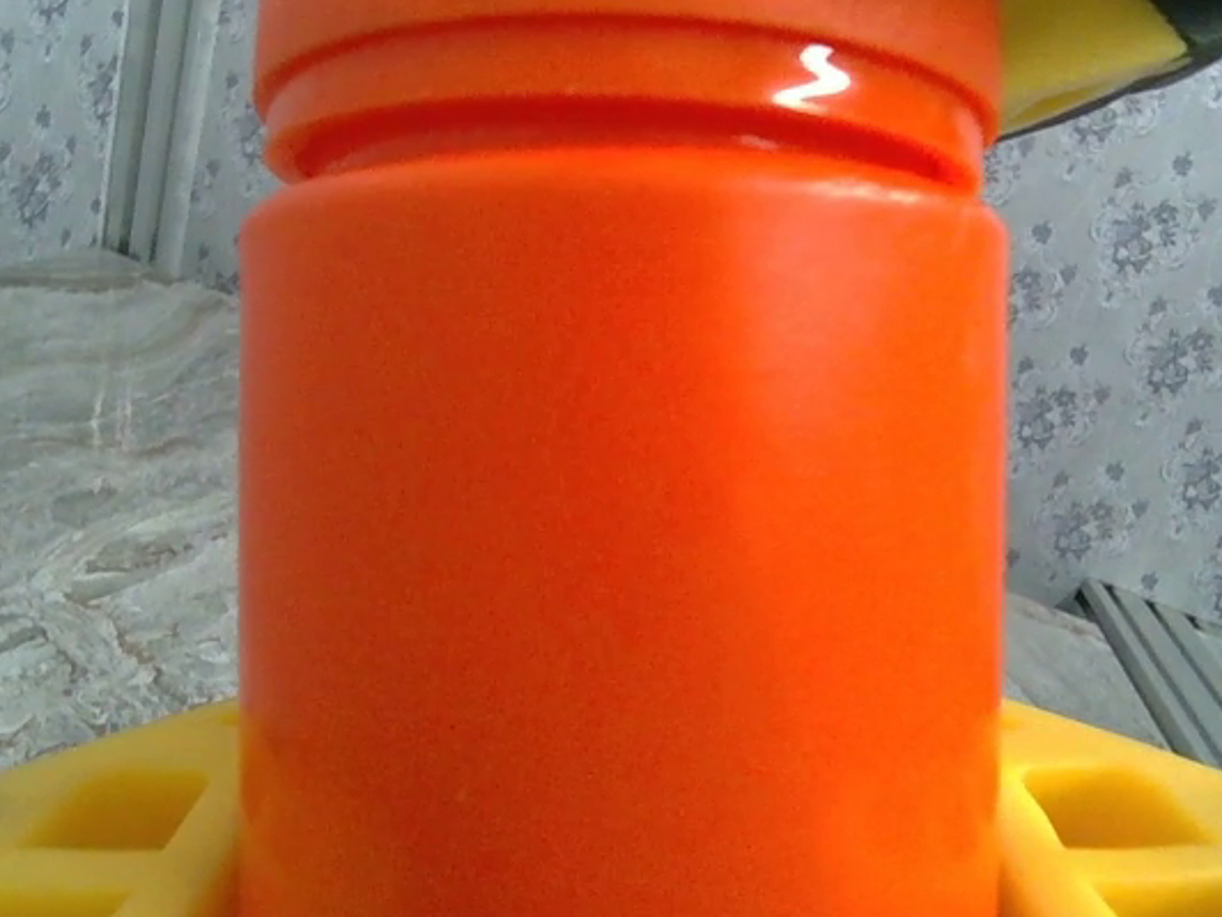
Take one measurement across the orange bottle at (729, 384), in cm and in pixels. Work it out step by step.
True size ~ 4.7 cm
Edge pixels: (244, 382), (1002, 386)
Size in the image = sqrt((1002 - 244)**2 + (386 - 382)**2) = 758 px
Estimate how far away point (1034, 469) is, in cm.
61.5
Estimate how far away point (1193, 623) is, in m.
0.61
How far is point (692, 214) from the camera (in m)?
0.04
